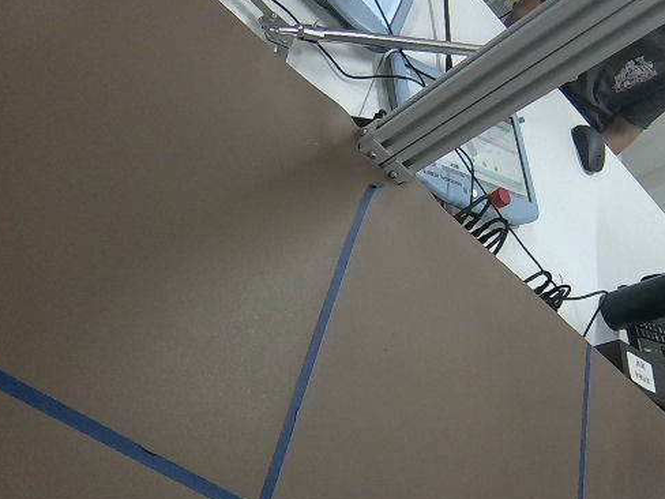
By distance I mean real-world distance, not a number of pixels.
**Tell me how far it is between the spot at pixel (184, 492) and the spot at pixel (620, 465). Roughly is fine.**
0.60 m.

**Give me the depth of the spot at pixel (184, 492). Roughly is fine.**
0.42 m.

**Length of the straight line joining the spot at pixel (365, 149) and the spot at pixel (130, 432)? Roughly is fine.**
0.37 m.

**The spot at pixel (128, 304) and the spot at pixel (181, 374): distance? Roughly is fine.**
0.06 m.

